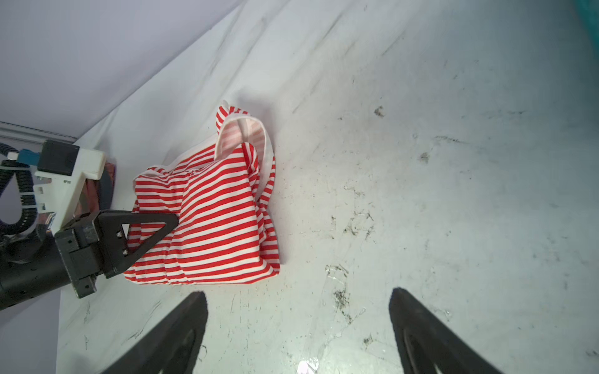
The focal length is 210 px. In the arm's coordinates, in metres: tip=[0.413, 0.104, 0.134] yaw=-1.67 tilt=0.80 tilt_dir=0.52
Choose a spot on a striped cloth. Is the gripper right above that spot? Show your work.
Striped cloth: at (221, 247)
Where the gripper would land: (358, 257)
Error right in the picture ≈ -0.137 m
Error up in the picture ≈ 0.005 m
Picture right, in the arm's axes = (cos(yaw), sin(yaw)) = (cos(-1.67), sin(-1.67)) = (-0.099, -0.995)
Picture up, in the arm's axes = (-sin(yaw), cos(yaw)) = (0.995, -0.099)
Move = error right × picture right + error up × picture up = -0.137 × (-0.099, -0.995) + 0.005 × (0.995, -0.099) = (0.019, 0.136) m
Target = tip + move = (0.413, 0.104) + (0.019, 0.136) = (0.432, 0.240) m
Length of the move = √(0.019² + 0.136²) = 0.137 m
Lined up (within 0.02 m)? 0.137 ≥ 0.02, so no
